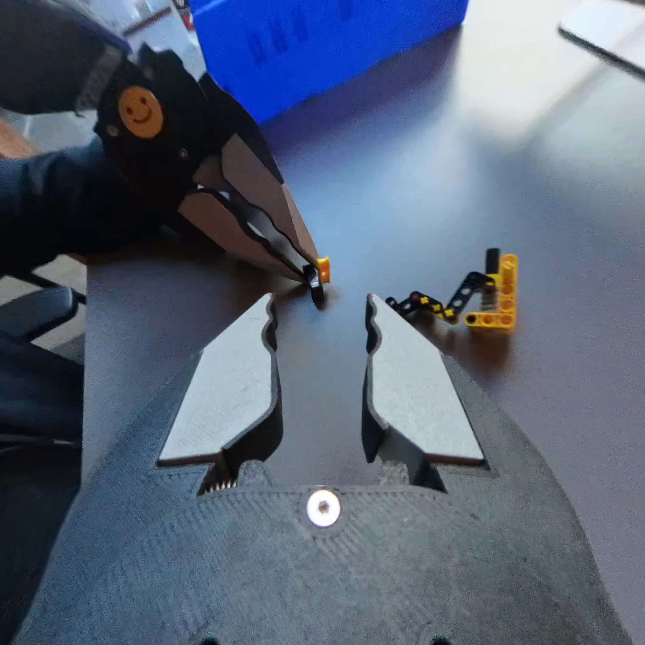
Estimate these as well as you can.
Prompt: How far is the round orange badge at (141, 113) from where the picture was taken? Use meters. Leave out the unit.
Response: 0.162

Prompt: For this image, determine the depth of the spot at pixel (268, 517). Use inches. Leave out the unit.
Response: 1.9

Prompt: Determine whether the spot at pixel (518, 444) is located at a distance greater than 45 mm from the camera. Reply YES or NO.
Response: YES.

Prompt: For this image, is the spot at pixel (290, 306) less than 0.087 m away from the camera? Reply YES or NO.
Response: NO.

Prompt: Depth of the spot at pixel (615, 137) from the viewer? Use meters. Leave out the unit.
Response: 0.201

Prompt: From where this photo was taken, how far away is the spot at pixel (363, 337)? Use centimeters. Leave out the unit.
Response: 19.0

